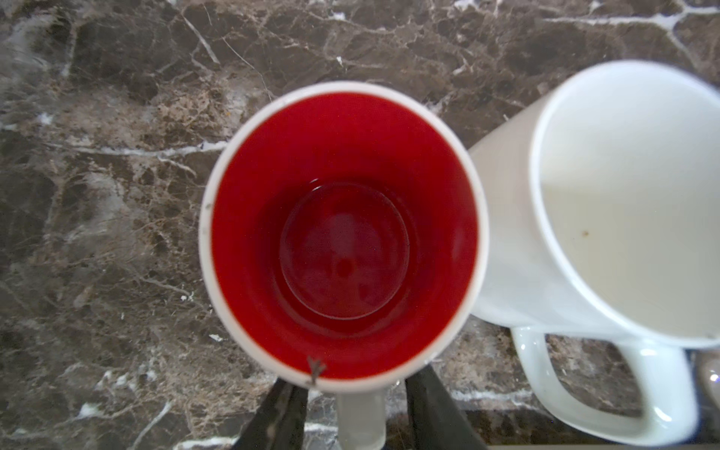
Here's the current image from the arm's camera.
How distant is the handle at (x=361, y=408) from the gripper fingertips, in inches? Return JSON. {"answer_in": 0.7}
